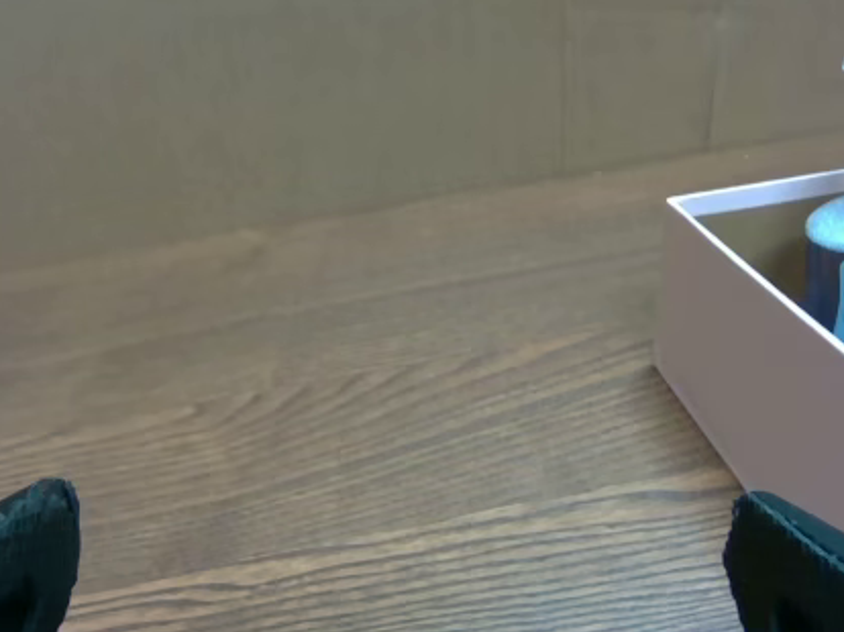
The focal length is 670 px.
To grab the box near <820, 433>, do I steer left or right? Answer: Right, no doubt.
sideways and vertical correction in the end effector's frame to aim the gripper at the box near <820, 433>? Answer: It's 5.8 in right and 3.1 in down.
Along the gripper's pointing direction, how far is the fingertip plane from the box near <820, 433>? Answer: Estimated 4.5 in.
